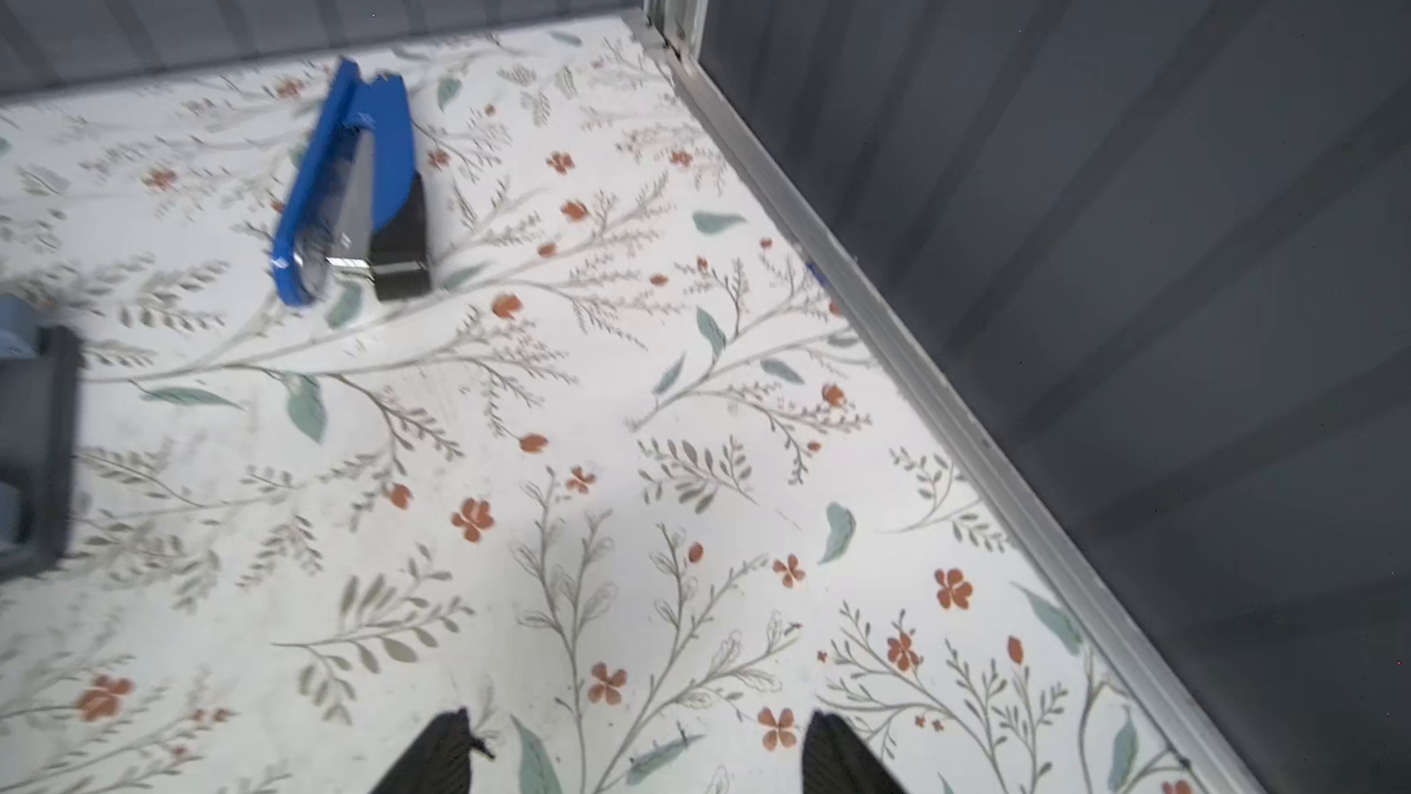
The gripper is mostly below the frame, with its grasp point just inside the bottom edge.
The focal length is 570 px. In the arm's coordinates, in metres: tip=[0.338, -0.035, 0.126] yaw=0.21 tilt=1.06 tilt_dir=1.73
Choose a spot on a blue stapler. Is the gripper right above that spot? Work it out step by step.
Blue stapler: at (347, 180)
Spot straight below the gripper: (614, 790)
Error right in the picture ≈ -0.142 m
Error up in the picture ≈ 0.235 m
Picture right, in the arm's axes = (cos(yaw), sin(yaw)) = (cos(0.21), sin(0.21)) = (0.978, 0.208)
Picture up, in the arm's axes = (-sin(yaw), cos(yaw)) = (-0.208, 0.978)
Move = error right × picture right + error up × picture up = -0.142 × (0.978, 0.208) + 0.235 × (-0.208, 0.978) = (-0.188, 0.200) m
Target = tip + move = (0.338, -0.035) + (-0.188, 0.200) = (0.150, 0.165) m
Length of the move = √((-0.188)² + 0.200²) = 0.274 m
Lined up (within 0.02 m)? 0.274 ≥ 0.02, so no
